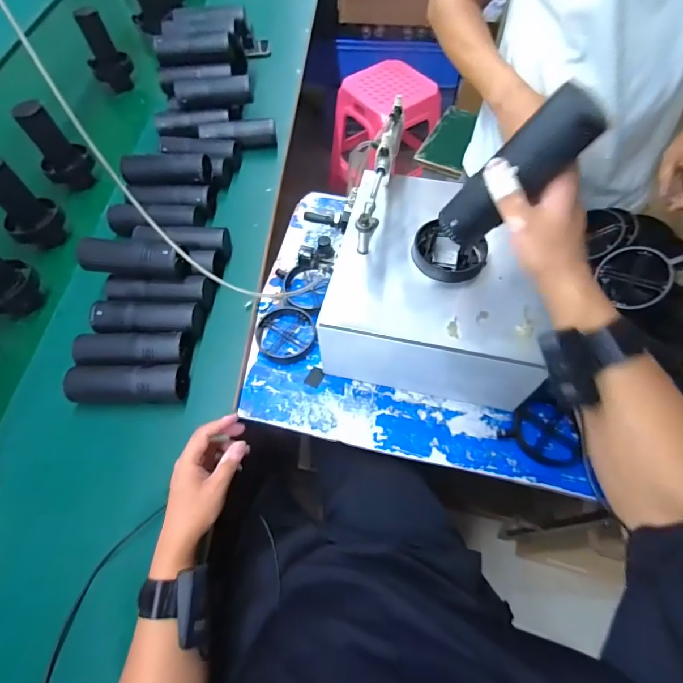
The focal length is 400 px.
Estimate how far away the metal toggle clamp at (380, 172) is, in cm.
59.1
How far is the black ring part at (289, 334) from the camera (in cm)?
68.2
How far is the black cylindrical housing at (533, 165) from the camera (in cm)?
39.2
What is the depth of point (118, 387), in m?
0.574
